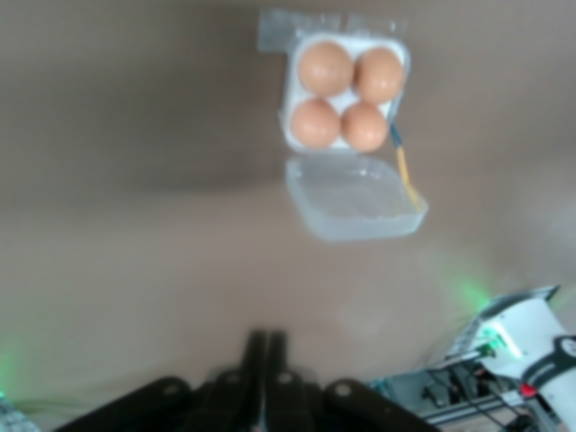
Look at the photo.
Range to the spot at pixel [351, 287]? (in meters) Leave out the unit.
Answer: 0.545
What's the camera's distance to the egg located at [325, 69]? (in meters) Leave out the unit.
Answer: 0.264
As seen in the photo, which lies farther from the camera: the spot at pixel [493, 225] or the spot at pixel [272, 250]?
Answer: spot at pixel [493, 225]
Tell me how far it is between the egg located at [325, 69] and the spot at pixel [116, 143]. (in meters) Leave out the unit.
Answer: 0.192
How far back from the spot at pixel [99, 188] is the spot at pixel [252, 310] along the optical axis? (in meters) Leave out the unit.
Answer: 0.187
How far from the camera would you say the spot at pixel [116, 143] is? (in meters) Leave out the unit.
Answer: 0.307
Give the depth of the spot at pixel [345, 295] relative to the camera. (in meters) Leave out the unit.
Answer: 0.553
